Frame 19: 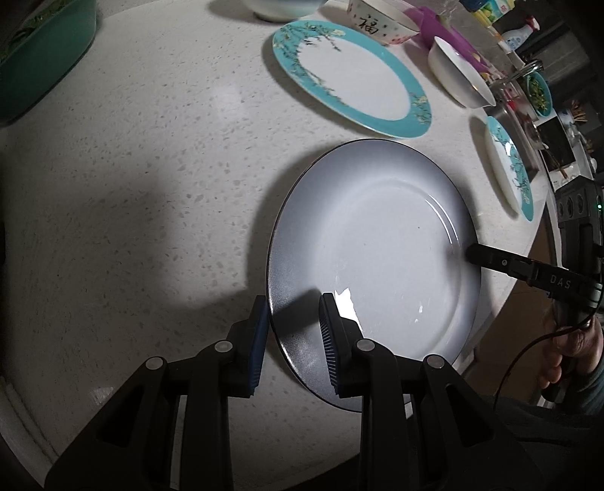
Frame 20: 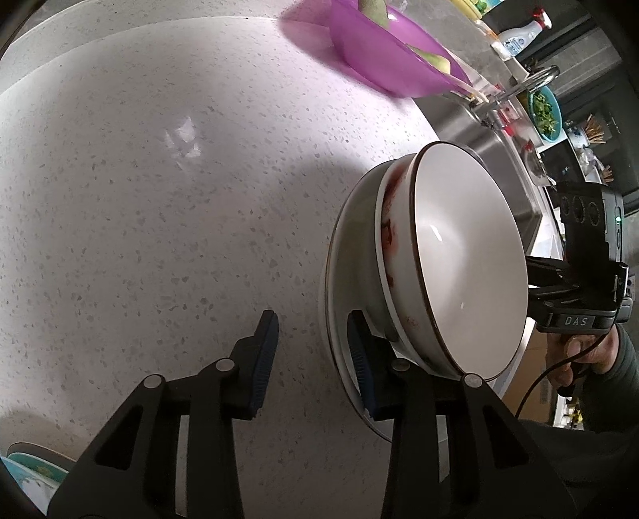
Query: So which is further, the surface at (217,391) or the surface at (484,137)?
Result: the surface at (484,137)
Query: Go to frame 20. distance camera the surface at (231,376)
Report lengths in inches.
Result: 2.7 inches
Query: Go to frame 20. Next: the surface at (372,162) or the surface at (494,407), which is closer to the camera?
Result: the surface at (494,407)
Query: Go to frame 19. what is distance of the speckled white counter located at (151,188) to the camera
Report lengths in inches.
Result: 4.8 inches
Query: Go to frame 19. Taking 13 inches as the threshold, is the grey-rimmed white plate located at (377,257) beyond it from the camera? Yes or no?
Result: no
